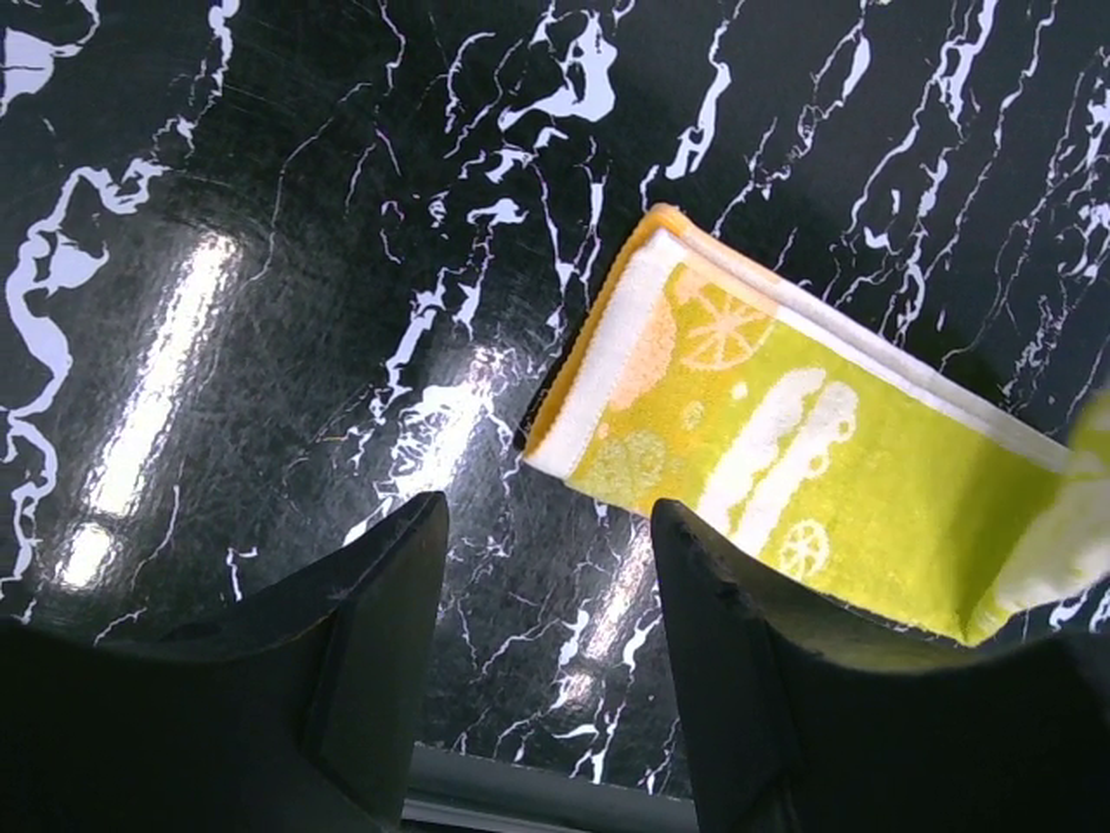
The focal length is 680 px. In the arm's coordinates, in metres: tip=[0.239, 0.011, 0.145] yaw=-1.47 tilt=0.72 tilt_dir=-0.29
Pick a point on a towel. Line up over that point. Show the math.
Towel: pixel (718, 391)
Where the gripper would land: (444, 404)
Error right in the picture: about 0.123 m
Error up in the picture: about 0.001 m
Picture right, in the arm's axes = (cos(yaw), sin(yaw)) = (cos(-1.47), sin(-1.47)) = (0.101, -0.995)
Picture up, in the arm's axes = (-sin(yaw), cos(yaw)) = (0.995, 0.101)
Move = error right * picture right + error up * picture up = 0.123 * (0.101, -0.995) + 0.001 * (0.995, 0.101) = (0.013, -0.122) m
Goal = tip + move = (0.239, 0.011) + (0.013, -0.122) = (0.252, -0.111) m
Length of the move = sqrt(0.013^2 + (-0.122)^2) = 0.123 m
Already lined up (within 0.02 m)? 0.123 >= 0.02, so no
